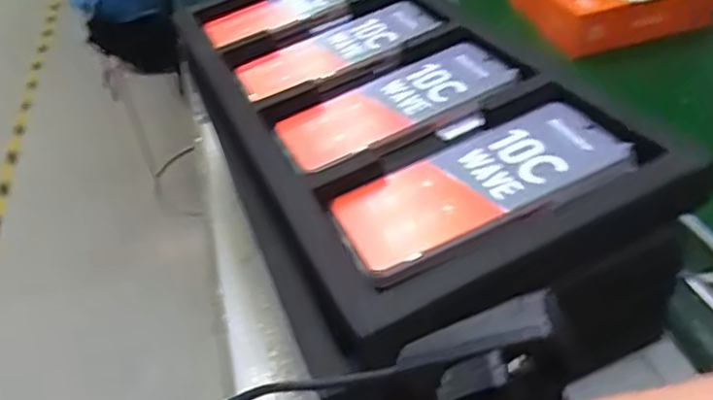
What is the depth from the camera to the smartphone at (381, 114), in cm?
48.5
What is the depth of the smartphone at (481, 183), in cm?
39.3
